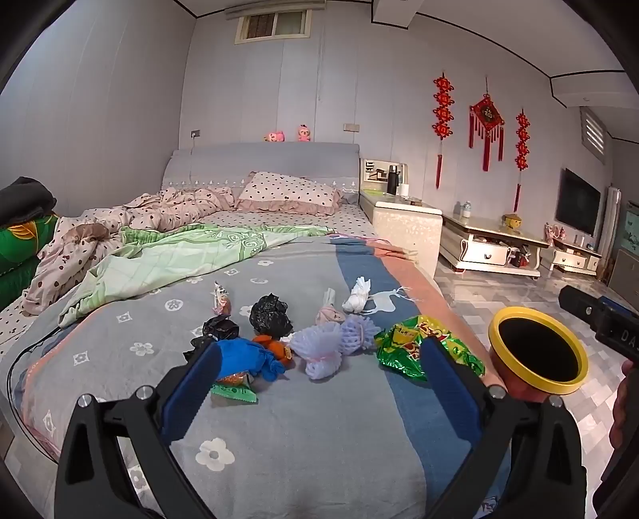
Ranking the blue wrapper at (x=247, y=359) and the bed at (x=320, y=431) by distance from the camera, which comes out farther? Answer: The blue wrapper.
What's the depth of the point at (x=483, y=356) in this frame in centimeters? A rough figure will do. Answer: ~37 cm.
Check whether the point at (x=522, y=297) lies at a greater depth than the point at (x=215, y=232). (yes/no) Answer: Yes.
